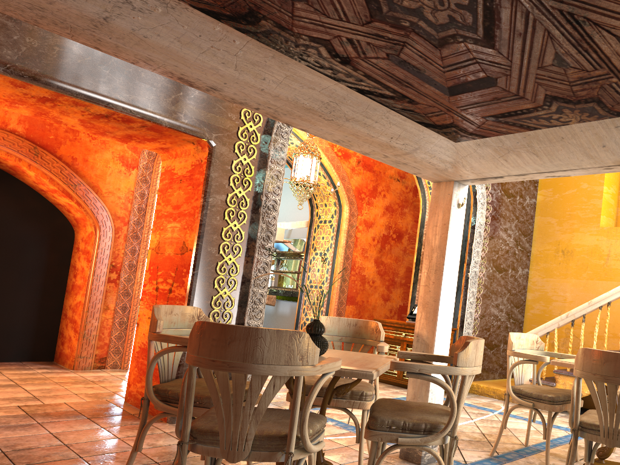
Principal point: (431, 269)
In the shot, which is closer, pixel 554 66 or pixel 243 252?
pixel 554 66

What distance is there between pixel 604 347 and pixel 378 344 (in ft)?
14.0

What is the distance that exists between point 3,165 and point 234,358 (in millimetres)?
6633

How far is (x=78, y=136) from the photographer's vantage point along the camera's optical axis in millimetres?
6879

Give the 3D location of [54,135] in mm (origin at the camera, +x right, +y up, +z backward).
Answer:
(-4952, 1737, -6677)

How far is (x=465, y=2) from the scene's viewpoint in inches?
80.8

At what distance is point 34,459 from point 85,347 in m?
3.94

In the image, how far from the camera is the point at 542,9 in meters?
2.05

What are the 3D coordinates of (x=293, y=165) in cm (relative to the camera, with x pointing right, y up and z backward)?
(-239, 174, -866)

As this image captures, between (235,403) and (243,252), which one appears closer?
(235,403)

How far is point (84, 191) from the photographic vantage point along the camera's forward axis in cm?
693

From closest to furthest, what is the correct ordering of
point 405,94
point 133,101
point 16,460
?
point 405,94 → point 16,460 → point 133,101

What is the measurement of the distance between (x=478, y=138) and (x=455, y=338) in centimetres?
503

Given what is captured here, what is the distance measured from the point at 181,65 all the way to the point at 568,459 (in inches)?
138

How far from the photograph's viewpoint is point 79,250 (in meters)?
7.40

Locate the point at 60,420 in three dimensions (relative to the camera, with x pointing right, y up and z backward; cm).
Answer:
(-332, -135, -460)

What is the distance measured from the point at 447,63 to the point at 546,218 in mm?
7534

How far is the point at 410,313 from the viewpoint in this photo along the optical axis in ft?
28.2

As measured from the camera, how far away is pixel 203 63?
2.65 metres

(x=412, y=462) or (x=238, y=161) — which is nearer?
(x=412, y=462)

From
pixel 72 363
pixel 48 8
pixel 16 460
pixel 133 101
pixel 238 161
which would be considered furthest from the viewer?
pixel 72 363

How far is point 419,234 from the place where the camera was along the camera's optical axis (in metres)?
9.04

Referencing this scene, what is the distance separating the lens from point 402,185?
11706 mm
